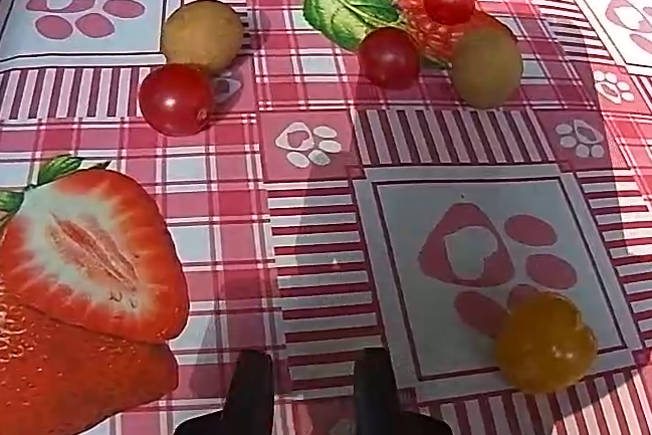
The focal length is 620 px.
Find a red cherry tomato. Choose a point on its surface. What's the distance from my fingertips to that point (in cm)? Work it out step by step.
Where the fingertips would meet: pixel (312, 369), depth ≈ 13.1 cm
Red cherry tomato: pixel (176, 94), depth ≈ 17.4 cm
Forward = object depth − fingertip depth = 17.4 − 13.1 = 4.3 cm
Right of the fingertips ≈ -4.0 cm
Down from the fingertips ≈ -6.7 cm
Total distance = √(forward² + right² + down²) = √(4.3² + (-4.0)² + (-6.7)²) = 8.9 cm
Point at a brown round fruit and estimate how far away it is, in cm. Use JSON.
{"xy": [204, 35], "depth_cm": 18.7}
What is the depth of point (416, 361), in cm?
15.3
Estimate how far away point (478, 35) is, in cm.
20.1
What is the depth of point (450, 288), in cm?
16.6
